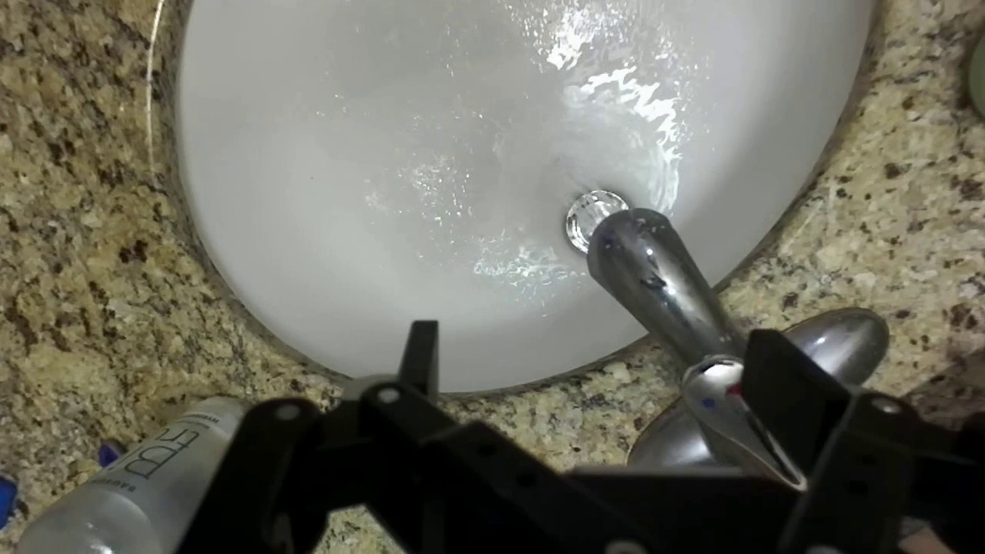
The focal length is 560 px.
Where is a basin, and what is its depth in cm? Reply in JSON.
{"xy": [292, 192], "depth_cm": 37.4}
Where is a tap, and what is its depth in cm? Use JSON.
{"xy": [692, 332], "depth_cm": 24.3}
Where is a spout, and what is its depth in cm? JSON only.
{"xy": [654, 268], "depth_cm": 24.1}
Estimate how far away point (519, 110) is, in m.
0.36
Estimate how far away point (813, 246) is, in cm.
30.1
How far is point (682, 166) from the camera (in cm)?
35.4
